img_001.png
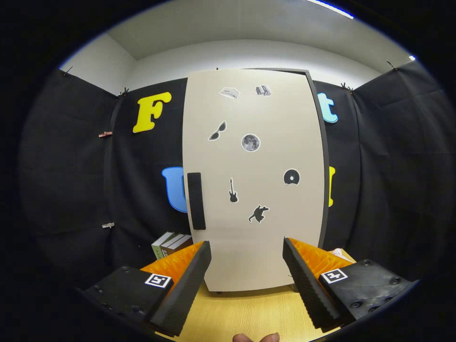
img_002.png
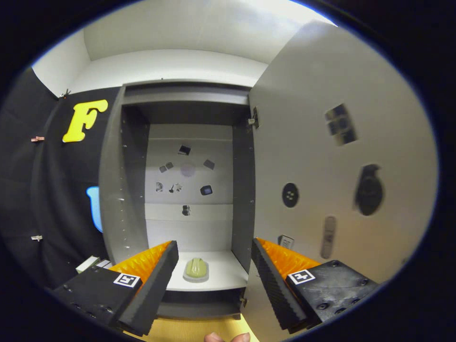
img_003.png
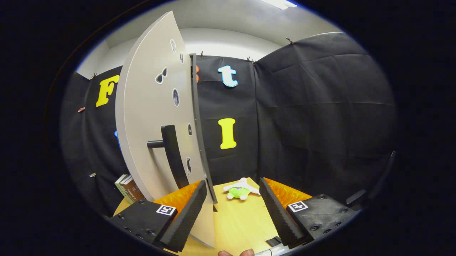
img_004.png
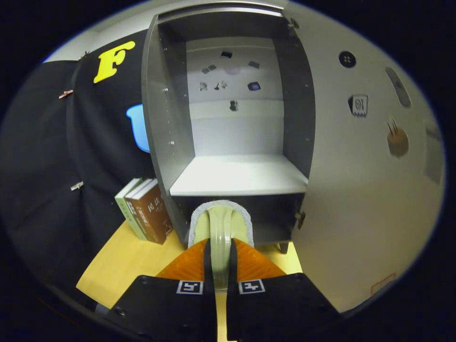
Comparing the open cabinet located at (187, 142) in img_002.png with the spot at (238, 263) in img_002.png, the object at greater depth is the open cabinet located at (187, 142) in img_002.png.
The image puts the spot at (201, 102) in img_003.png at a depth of 88.8 centimeters.
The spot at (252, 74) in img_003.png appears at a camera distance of 101.8 centimeters.
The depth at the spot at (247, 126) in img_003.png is 105.7 centimeters.
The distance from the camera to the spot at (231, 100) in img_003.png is 97.4 centimeters.
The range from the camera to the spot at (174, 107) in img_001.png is 84.3 centimeters.
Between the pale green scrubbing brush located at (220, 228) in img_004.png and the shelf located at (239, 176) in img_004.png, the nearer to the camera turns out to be the pale green scrubbing brush.
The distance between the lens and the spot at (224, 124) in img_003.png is 96.8 centimeters.
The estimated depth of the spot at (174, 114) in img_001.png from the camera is 84.1 centimeters.
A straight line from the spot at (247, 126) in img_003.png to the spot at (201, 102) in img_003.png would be 47.2 centimeters long.
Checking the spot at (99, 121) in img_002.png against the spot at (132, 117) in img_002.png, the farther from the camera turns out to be the spot at (99, 121) in img_002.png.
